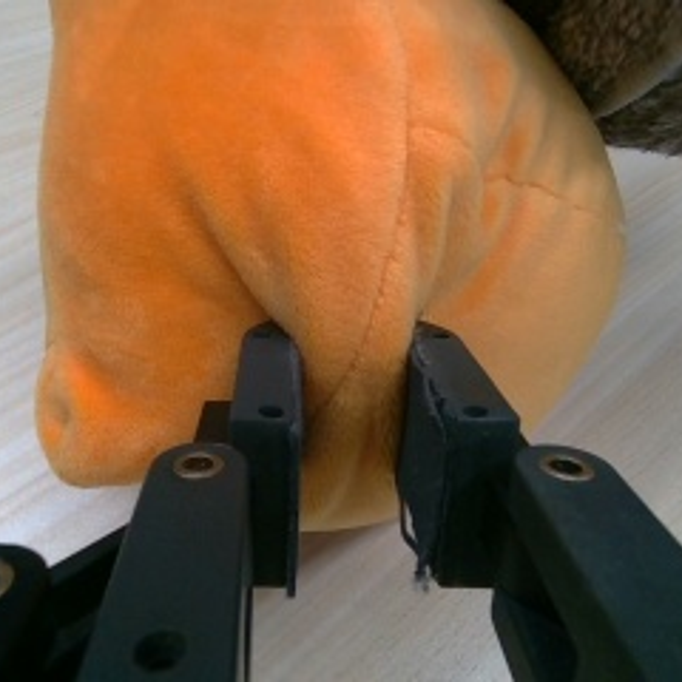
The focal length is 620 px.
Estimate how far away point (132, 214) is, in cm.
9.4
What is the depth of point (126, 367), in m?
0.102
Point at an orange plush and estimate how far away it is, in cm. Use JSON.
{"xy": [328, 169], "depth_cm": 8.6}
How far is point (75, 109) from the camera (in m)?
0.094
